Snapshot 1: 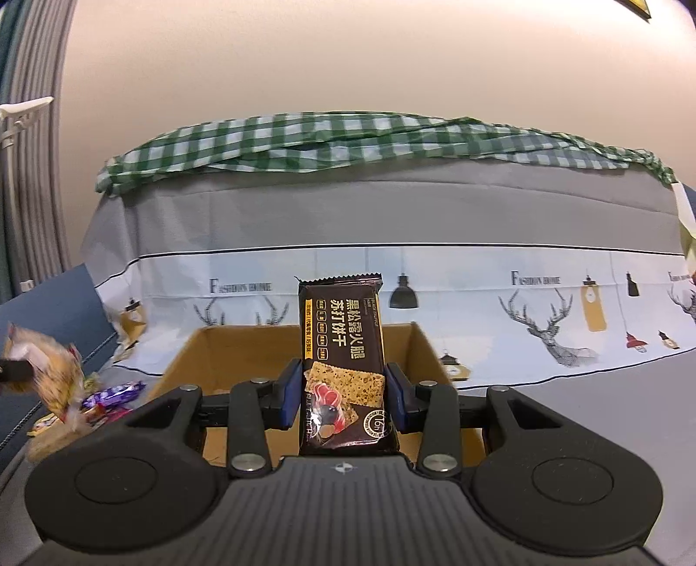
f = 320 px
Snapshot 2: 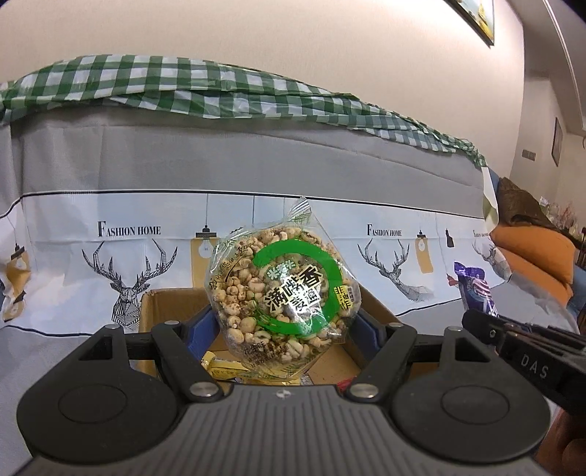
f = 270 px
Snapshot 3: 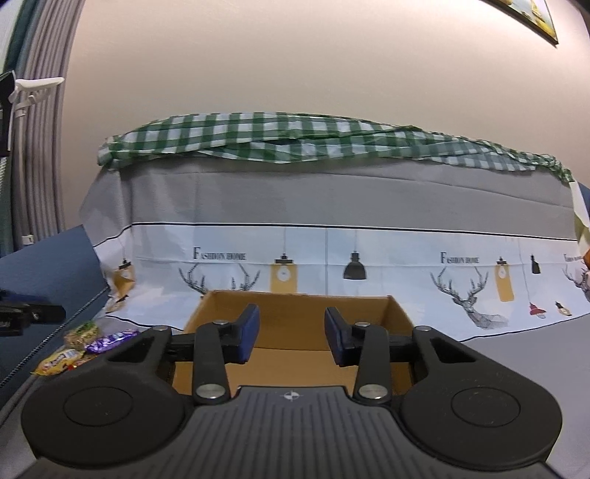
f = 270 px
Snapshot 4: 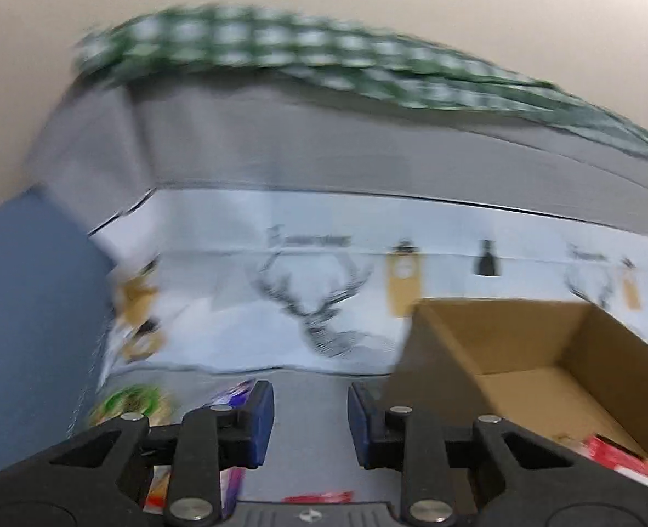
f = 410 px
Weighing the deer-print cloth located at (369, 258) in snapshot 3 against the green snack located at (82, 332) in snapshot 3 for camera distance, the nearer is the green snack.
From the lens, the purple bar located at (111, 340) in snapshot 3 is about 0.388 meters away.
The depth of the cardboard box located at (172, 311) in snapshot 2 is 0.285 meters.
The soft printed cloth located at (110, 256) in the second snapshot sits 0.436 meters from the camera.
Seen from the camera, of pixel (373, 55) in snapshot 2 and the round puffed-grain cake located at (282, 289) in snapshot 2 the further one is pixel (373, 55) in snapshot 2.
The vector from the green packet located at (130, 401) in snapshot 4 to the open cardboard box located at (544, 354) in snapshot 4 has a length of 0.489 meters.
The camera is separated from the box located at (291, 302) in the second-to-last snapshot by 0.398 meters.
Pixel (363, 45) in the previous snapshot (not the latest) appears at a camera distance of 0.679 meters.
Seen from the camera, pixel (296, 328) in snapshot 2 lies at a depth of 0.129 meters.
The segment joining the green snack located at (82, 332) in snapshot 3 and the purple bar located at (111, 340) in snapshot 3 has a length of 0.063 meters.
